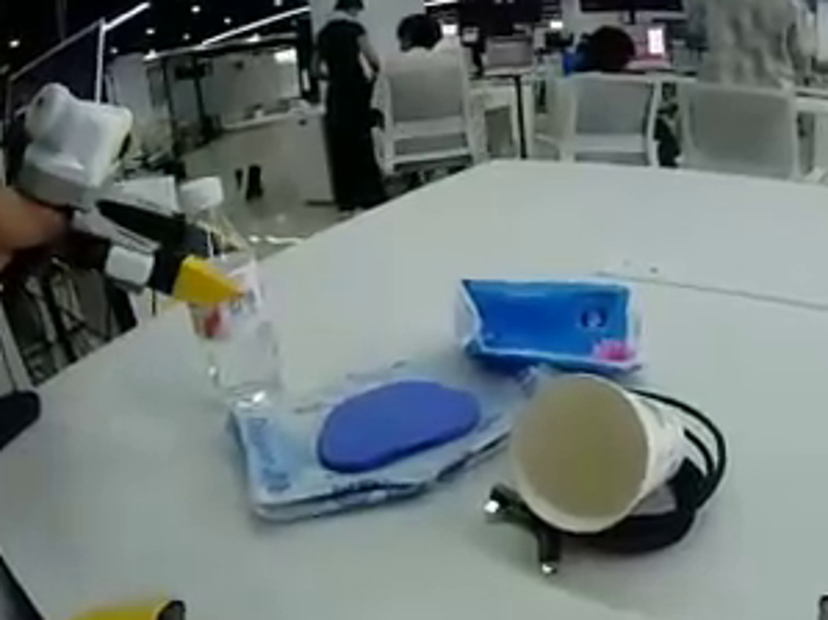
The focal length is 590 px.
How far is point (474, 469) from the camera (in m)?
0.353
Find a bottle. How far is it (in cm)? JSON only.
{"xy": [234, 327], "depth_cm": 38.6}
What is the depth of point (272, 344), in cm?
41.9
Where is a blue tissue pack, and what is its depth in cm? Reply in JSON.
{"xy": [566, 325], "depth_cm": 44.6}
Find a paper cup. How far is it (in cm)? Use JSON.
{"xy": [596, 449], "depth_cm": 25.7}
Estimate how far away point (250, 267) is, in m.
0.388
